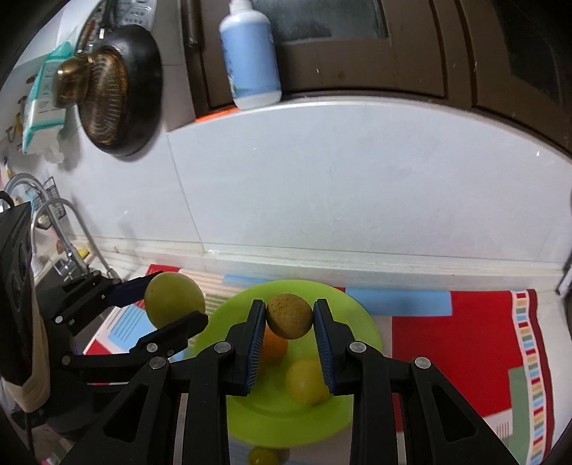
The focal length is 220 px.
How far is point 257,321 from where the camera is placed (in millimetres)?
97

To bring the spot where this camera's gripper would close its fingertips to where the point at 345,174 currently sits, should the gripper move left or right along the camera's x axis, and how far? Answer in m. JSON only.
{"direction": "right", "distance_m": 0.059}

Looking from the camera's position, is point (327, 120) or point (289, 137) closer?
point (327, 120)

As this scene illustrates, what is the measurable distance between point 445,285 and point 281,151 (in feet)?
0.92

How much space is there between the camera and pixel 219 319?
270 millimetres

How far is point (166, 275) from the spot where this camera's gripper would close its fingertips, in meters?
0.09

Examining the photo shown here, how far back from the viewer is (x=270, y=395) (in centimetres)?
19.4

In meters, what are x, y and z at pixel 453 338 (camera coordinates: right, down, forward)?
(0.208, 0.116, 0.202)

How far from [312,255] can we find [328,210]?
0.241ft

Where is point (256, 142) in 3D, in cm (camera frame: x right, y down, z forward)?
(-3.6, -11.6, 22.5)

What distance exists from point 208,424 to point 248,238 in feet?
0.93

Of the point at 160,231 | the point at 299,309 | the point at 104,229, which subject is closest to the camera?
the point at 299,309

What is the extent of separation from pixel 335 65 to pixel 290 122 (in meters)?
0.11

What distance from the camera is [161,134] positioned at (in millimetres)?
240

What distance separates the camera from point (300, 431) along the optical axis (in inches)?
5.96

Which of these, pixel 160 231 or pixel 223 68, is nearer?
pixel 223 68

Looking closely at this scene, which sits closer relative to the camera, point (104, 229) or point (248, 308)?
point (248, 308)

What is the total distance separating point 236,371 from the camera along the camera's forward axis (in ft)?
0.22

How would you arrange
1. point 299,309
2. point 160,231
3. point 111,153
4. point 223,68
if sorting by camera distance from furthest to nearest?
point 160,231 → point 111,153 → point 223,68 → point 299,309

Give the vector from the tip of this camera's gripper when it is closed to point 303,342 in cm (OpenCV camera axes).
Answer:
(1.6, 7.8, 11.4)

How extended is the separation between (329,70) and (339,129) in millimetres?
103

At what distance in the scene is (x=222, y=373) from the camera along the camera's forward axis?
0.07 m

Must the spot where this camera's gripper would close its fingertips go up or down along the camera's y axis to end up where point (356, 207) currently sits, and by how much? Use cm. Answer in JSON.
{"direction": "up", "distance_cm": 8.1}

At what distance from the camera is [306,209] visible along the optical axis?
10.36 inches

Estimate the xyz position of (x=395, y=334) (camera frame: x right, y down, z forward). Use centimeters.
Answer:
(13.1, 10.9, 23.4)

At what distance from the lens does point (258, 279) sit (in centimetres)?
33.2

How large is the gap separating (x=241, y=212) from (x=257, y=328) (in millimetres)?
220
